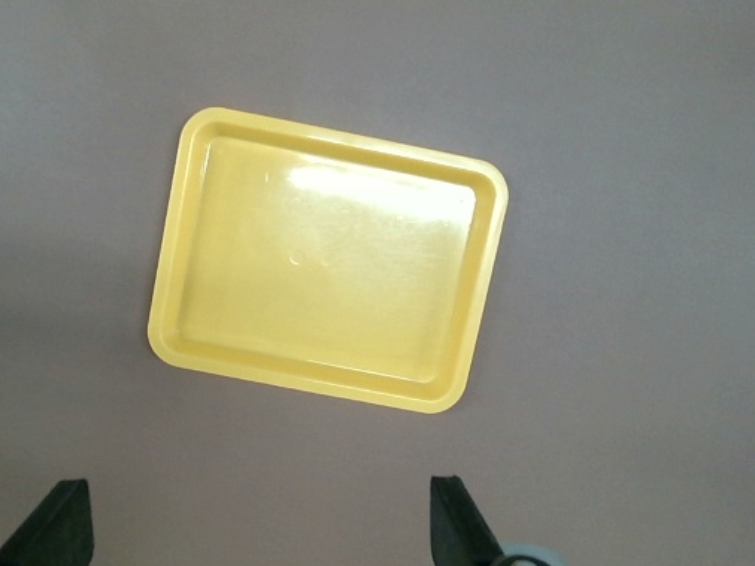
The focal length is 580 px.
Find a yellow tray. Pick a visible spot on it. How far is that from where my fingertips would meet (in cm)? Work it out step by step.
Where the fingertips would meet: pixel (261, 487), depth ≈ 16.4 cm
Yellow tray: pixel (327, 259), depth ≈ 60.8 cm
Ahead = object depth − fingertip depth = 60.8 − 16.4 = 44.4 cm
Right of the fingertips ≈ 4.1 cm
Down from the fingertips ≈ -7.9 cm
Distance = √(ahead² + right² + down²) = √(44.4² + 4.1² + (-7.9)²) = 45.3 cm
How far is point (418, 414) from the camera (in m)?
0.624
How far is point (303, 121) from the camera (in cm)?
59.4
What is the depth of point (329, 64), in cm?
58.8
